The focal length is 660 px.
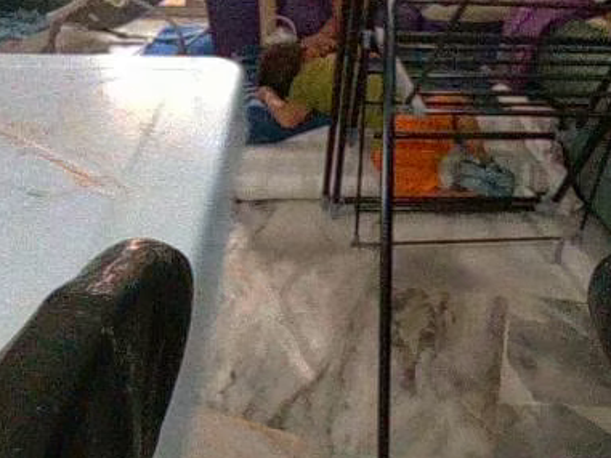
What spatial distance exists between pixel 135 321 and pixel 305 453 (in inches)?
39.71

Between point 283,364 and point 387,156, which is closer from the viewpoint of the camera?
point 387,156

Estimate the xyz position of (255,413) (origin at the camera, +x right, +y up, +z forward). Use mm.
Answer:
(-81, -309, 1096)

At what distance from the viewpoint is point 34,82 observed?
38.3 centimetres

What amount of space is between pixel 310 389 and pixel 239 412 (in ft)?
0.42

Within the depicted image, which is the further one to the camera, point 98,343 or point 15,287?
point 15,287

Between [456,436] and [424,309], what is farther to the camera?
[424,309]

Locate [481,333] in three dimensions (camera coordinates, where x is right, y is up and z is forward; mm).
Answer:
(349, -207, 1267)

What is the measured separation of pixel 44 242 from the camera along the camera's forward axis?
24.2 cm

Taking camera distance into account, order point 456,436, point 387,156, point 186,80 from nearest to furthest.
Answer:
point 186,80, point 387,156, point 456,436

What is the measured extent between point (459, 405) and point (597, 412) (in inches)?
9.64

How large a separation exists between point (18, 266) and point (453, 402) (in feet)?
3.29

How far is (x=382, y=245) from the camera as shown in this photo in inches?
34.87

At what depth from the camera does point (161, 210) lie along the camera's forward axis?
266mm

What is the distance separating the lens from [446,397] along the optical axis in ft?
3.71

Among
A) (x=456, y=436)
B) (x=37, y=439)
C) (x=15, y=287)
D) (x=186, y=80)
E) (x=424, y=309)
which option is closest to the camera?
(x=37, y=439)

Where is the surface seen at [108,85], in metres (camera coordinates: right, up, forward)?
(-0.112, 0.082, 0.382)

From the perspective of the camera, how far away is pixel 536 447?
1043 millimetres

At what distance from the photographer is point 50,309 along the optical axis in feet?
0.25

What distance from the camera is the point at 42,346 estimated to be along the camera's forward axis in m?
0.07

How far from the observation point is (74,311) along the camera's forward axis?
7.5cm

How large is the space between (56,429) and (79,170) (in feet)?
0.81

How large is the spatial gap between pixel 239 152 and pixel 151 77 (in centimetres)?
8.1
